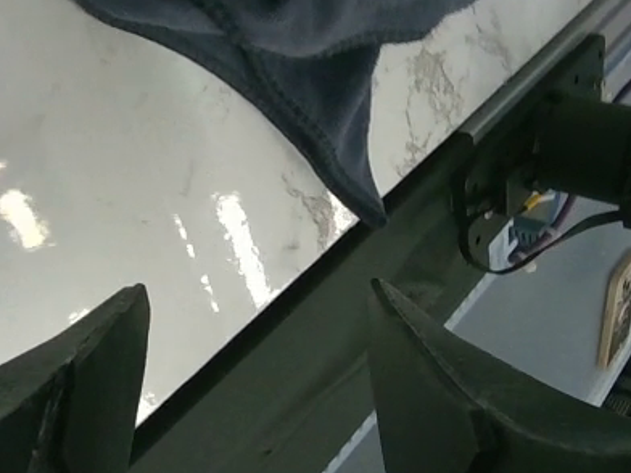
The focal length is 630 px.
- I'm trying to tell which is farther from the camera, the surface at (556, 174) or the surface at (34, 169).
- The surface at (556, 174).
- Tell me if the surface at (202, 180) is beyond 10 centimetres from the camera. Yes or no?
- Yes.
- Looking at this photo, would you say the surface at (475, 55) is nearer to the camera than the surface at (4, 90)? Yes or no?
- No.
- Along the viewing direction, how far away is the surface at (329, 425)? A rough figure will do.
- Roughly 34 centimetres.
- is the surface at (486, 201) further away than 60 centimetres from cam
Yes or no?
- No.
